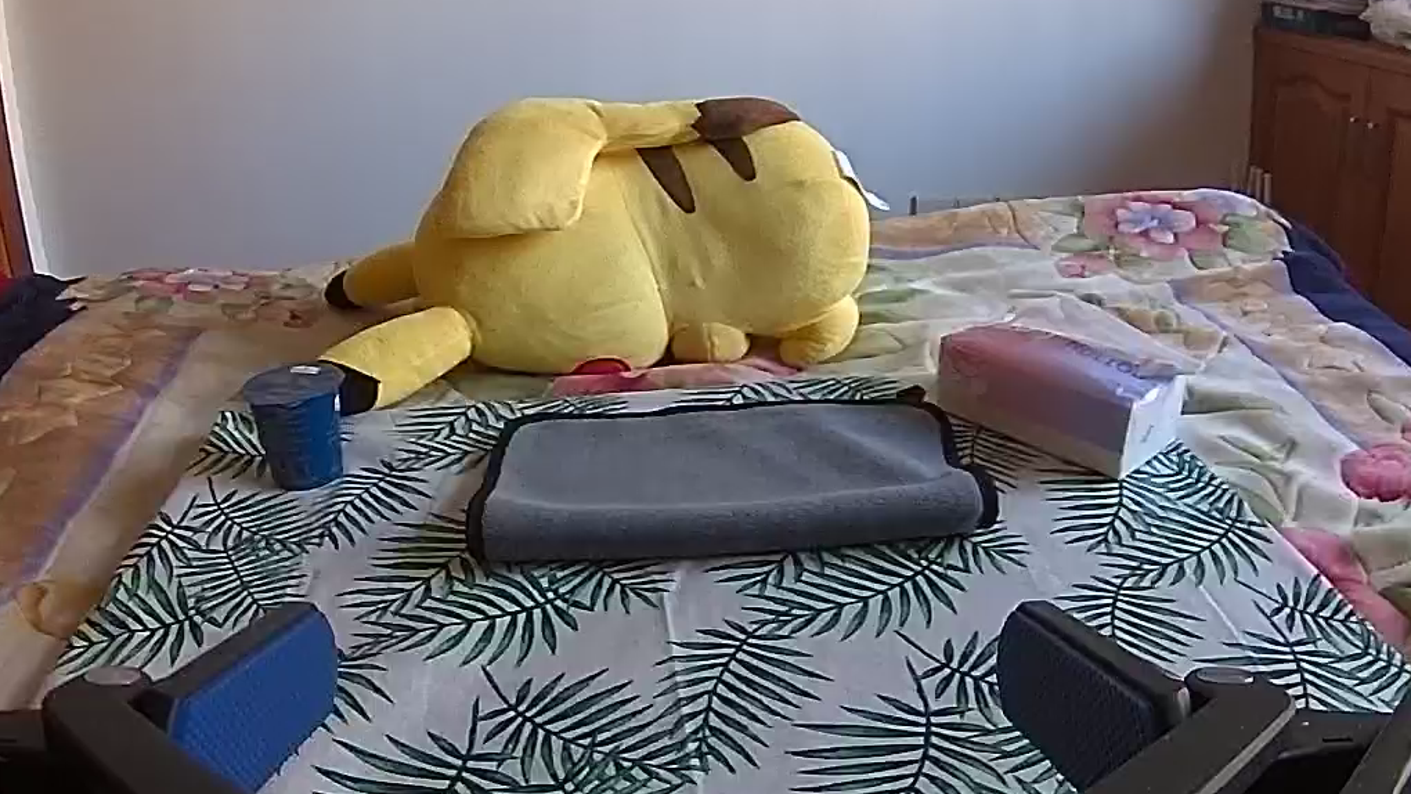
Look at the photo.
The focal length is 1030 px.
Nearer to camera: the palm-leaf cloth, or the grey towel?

the palm-leaf cloth

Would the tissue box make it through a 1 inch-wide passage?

no

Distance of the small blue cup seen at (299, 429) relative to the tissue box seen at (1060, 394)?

Approximately 19.2 inches.

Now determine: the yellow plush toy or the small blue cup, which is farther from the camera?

I'd go with the yellow plush toy.

